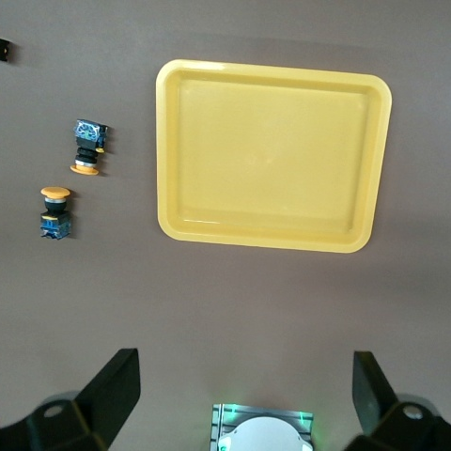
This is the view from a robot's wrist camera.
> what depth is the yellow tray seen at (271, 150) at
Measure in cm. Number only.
56.0
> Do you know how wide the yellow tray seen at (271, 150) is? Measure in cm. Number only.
33.2
